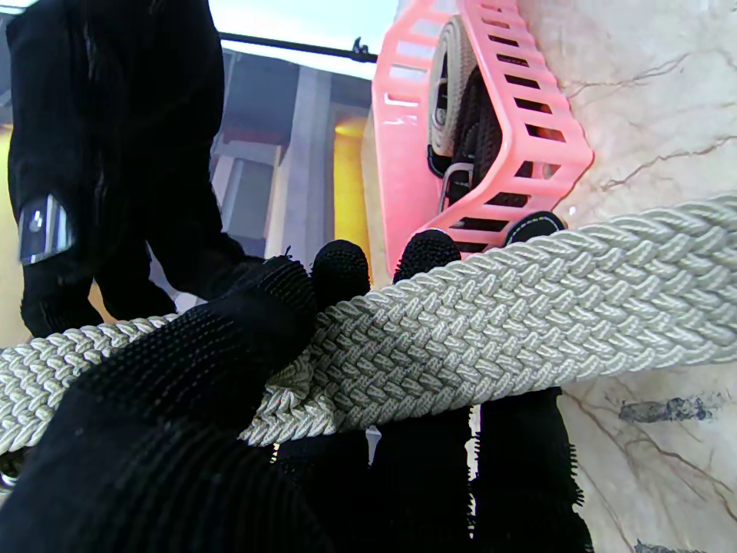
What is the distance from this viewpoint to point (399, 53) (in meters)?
0.421

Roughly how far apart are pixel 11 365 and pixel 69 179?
0.055 metres

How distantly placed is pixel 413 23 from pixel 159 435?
1.389 feet

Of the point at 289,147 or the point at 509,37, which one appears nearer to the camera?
the point at 509,37

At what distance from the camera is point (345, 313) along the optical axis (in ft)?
0.364

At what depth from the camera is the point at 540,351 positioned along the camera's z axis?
0.333 ft

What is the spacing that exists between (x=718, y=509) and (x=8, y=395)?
0.752ft

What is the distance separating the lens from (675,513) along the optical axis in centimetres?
17.2

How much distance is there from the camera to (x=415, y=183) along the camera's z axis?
0.370m

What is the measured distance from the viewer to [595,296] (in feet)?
0.323

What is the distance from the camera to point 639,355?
9.5 centimetres

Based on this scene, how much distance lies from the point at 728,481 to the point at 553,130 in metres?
0.173

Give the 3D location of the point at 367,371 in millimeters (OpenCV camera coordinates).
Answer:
(-1, 25, 109)

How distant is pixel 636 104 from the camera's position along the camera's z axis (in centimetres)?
21.8

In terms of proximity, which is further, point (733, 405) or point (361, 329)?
point (733, 405)

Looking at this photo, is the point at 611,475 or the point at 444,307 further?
the point at 611,475

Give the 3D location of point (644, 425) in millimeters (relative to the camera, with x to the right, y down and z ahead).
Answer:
(115, 63, 190)
